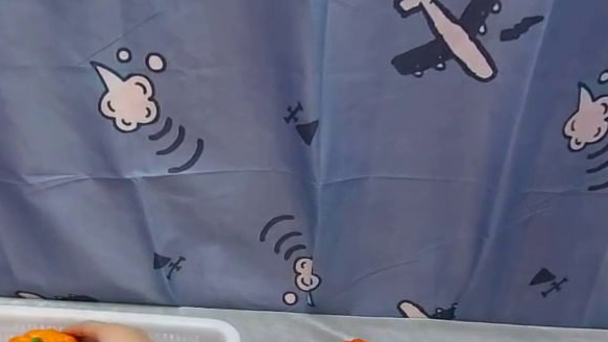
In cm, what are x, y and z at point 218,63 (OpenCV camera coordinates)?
(-10.4, -13.9, 62.3)

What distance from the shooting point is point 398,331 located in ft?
2.336

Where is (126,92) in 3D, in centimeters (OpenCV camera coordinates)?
(-21.6, -10.4, 61.8)

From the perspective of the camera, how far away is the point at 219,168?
0.669 metres

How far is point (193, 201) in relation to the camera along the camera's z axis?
2.254 feet

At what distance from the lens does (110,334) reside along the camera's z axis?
439 mm

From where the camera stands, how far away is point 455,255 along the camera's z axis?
70.2cm

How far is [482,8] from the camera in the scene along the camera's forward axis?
0.599 m

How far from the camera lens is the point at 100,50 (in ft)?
1.959

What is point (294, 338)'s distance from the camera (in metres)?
0.675

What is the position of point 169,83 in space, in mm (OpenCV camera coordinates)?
(-164, -115, 622)

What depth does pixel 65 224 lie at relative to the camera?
25.90 inches
